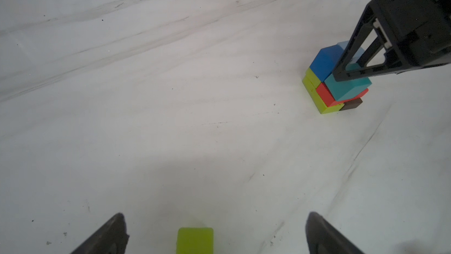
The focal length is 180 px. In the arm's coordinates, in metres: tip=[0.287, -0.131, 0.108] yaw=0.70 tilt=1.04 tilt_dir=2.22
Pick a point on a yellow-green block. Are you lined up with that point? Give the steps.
Yellow-green block: at (194, 244)
Spot straight below the gripper: (208, 233)
Offset right in the picture ≈ -0.011 m
Offset up in the picture ≈ -0.007 m
Picture right, in the arm's axes = (cos(yaw), sin(yaw)) = (cos(0.70), sin(0.70)) = (0.765, 0.644)
Picture up, in the arm's axes = (-sin(yaw), cos(yaw)) = (-0.644, 0.765)
Move = offset right · picture right + offset up · picture up = -0.011 · (0.765, 0.644) + (-0.007) · (-0.644, 0.765) = (-0.004, -0.012) m
Goal = tip + move = (0.287, -0.131) + (-0.004, -0.012) = (0.283, -0.143) m
Length of the move = √((-0.004)² + (-0.012)²) = 0.013 m
Lined up (within 0.02 m)? 0.013 < 0.02, so yes
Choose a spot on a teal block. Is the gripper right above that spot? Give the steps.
Teal block: at (345, 90)
Spot straight below the gripper: (208, 233)
Offset right in the picture ≈ 0.166 m
Offset up in the picture ≈ 0.139 m
Picture right, in the arm's axes = (cos(yaw), sin(yaw)) = (cos(0.70), sin(0.70)) = (0.765, 0.644)
Picture up, in the arm's axes = (-sin(yaw), cos(yaw)) = (-0.644, 0.765)
Move = offset right · picture right + offset up · picture up = 0.166 · (0.765, 0.644) + 0.139 · (-0.644, 0.765) = (0.037, 0.213) m
Goal = tip + move = (0.287, -0.131) + (0.037, 0.213) = (0.324, 0.082) m
Length of the move = √(0.037² + 0.213²) = 0.216 m
Lined up (within 0.02 m)? 0.216 ≥ 0.02, so no
